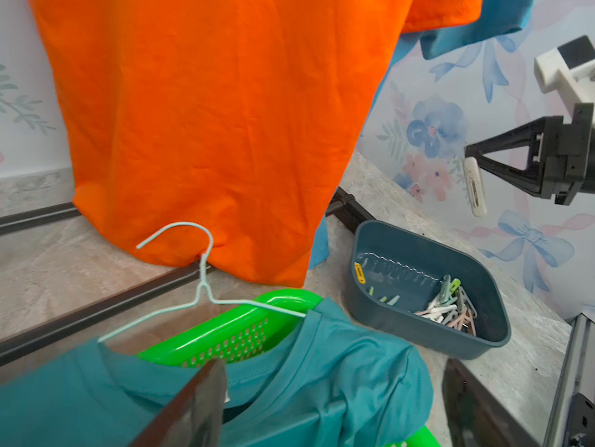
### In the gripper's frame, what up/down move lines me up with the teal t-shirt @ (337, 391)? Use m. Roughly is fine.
The up/down offset of the teal t-shirt @ (337, 391) from the tool axis, in the tool frame, is 0.17 m down.

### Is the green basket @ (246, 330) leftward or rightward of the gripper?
Left, no doubt.

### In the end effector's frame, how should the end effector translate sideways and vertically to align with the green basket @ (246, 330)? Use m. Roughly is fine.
Move 0.09 m to the left and 0.16 m down.

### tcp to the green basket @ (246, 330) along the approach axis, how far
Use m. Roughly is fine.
Estimated 0.15 m.

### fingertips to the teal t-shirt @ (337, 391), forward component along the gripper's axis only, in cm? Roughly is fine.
I'd say 10 cm.

